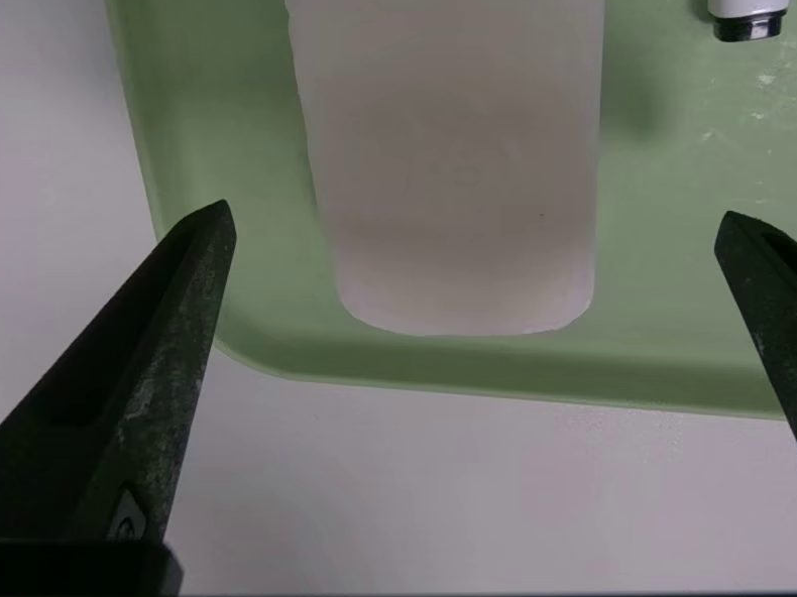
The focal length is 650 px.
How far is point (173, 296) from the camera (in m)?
0.095
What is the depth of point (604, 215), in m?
0.162
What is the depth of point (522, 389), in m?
0.179
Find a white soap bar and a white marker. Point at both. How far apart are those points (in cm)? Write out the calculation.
White soap bar: pixel (449, 24), depth: about 11.9 cm
White marker: pixel (754, 4), depth: about 12.1 cm
Offset across the image: about 5.8 cm
Depth offset = 12.1 - 11.9 = 0.2 cm
Straight-line distance = sqrt(offset across the image^2 + depth offset^2) = sqrt(5.8^2 + 0.2^2) = 5.8 cm
